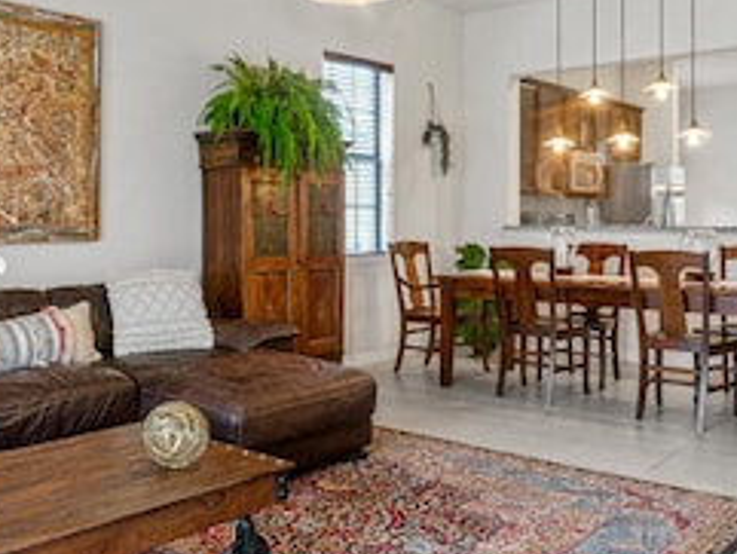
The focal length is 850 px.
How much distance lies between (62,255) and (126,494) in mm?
2552

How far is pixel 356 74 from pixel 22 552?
523 centimetres

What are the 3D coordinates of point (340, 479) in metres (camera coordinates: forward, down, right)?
(3.73, 0.86, -0.14)

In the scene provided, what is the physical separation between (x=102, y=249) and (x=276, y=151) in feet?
3.78

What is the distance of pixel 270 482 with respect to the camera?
8.32 feet

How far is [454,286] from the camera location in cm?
583

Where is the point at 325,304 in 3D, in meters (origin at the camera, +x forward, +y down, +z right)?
(5.51, 0.16, -0.30)

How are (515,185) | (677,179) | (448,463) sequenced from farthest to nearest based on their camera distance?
1. (515,185)
2. (677,179)
3. (448,463)

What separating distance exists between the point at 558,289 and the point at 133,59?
9.62 feet

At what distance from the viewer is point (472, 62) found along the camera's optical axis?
7643 millimetres

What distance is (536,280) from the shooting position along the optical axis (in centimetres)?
561

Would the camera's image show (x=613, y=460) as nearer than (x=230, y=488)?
No

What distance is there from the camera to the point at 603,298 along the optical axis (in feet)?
17.4

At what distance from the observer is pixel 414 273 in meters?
6.41

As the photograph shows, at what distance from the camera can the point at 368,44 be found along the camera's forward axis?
6.57 meters

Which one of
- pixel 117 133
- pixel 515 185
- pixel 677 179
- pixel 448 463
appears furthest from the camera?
pixel 515 185

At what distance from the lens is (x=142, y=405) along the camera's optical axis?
3.68 metres

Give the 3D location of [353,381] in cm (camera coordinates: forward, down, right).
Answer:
(395, 47, -9)

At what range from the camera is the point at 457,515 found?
3.34 metres

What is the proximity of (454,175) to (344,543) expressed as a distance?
5.04m

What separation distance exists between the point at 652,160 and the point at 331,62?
5.77 metres

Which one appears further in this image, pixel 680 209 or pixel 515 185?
pixel 680 209

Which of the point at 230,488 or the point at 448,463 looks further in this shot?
the point at 448,463
